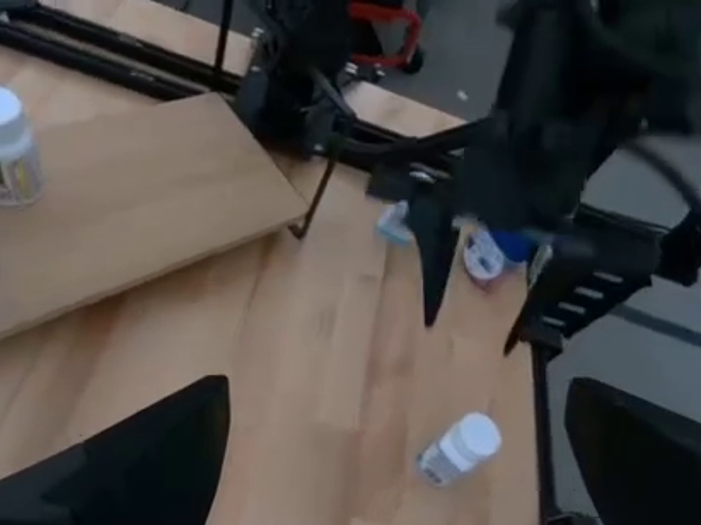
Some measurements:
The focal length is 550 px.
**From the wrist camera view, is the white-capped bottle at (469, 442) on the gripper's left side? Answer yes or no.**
no

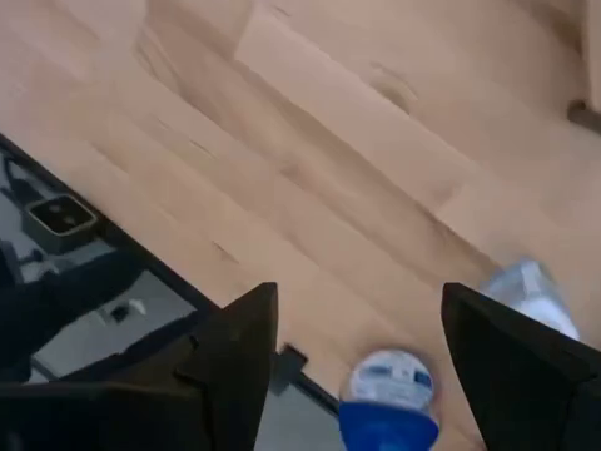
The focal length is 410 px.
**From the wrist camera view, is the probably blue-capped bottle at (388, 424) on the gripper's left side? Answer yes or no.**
no

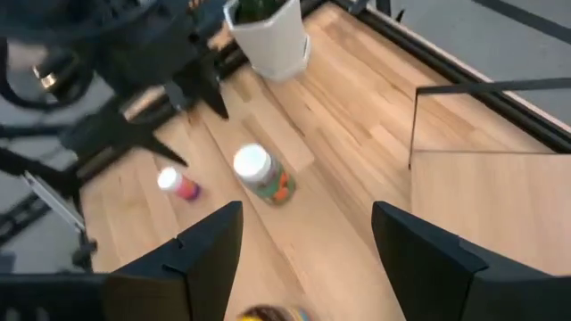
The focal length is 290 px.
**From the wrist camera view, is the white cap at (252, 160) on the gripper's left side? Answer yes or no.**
yes

